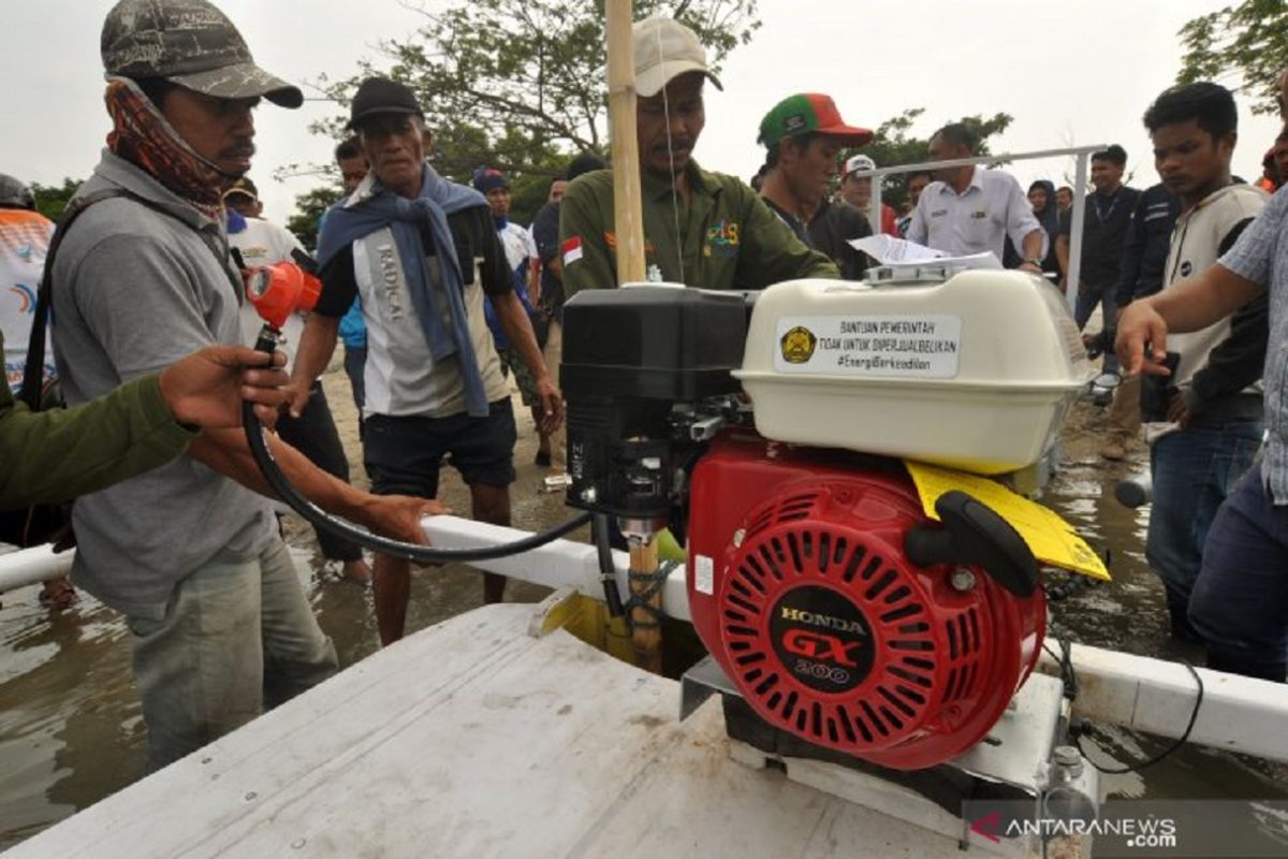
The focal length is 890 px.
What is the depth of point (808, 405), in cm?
71.9
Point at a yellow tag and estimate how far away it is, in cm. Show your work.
Pixel: (1015, 512)
Edges: (904, 461), (1108, 572)
Size in pixels = sqrt((1108 - 904)^2 + (572 - 461)^2) = 232 px
Physical size: about 17.9 cm
Distance = focal length * physical size / size in pixels = 890 * 17.9 / 232 = 68.7 cm
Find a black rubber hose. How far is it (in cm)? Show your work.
Pixel: (368, 537)
Edges: (250, 450), (618, 605)
Size in pixels = sqrt((618 - 250)^2 + (605 - 450)^2) = 399 px
Physical size: about 43.3 cm
Distance = focal length * physical size / size in pixels = 890 * 43.3 / 399 = 96.6 cm
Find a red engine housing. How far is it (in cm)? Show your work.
Pixel: (848, 607)
Edges: (693, 476), (990, 728)
Size in pixels = sqrt((990 - 693)^2 + (728 - 476)^2) = 390 px
Physical size: about 30.4 cm
Distance = focal length * physical size / size in pixels = 890 * 30.4 / 390 = 69.4 cm
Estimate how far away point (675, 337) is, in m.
0.760
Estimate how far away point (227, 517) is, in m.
1.096
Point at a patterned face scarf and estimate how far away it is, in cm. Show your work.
Pixel: (160, 148)
Edges: (107, 85), (221, 215)
Size in pixels = sqrt((221 - 107)^2 + (215 - 85)^2) = 173 px
Physical size: about 20.4 cm
Distance = focal length * physical size / size in pixels = 890 * 20.4 / 173 = 104.9 cm
